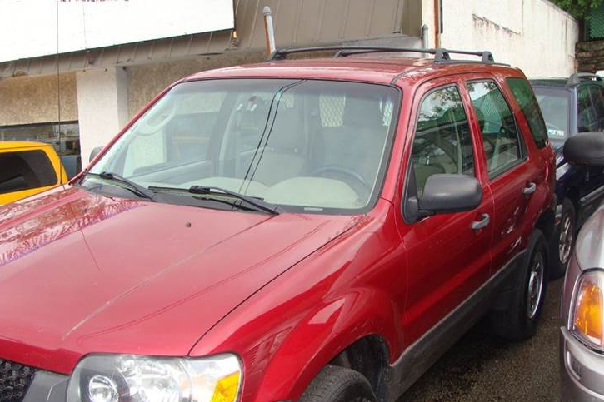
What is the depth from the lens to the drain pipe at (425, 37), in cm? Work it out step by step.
Opposite edges: (424, 23), (425, 48)
Physical span across the view ≈ 28.6 cm
Apparent span = √((425 - 424)² + (48 - 23)²) = 25 px
Focal length ≈ 680 px
Distance from the camera = focal length · physical span / apparent span = 680 · 28.6 / 25 = 777.9 cm
